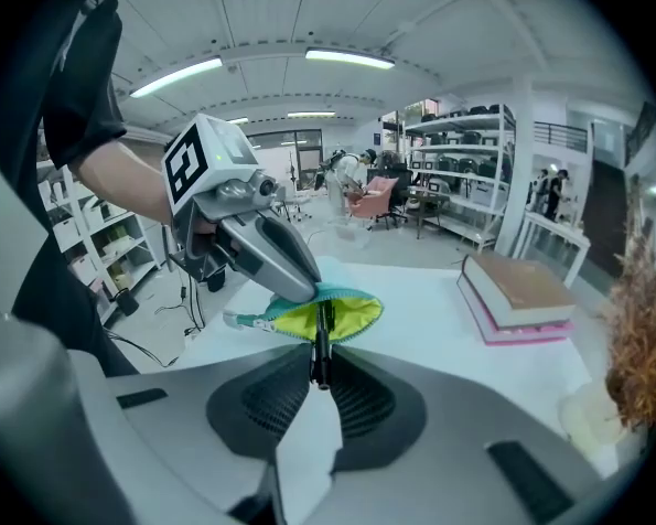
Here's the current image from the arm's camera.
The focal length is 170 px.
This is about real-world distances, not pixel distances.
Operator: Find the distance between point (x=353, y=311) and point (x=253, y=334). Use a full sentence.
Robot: Between point (x=353, y=311) and point (x=253, y=334), the distance is 0.174 m.
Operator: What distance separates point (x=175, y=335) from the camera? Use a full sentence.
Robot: Along the camera's viewing axis, point (x=175, y=335) is 1.096 m out.
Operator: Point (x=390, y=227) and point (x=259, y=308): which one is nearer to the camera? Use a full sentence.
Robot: When point (x=390, y=227) and point (x=259, y=308) are compared by distance to the camera, the closer is point (x=259, y=308).
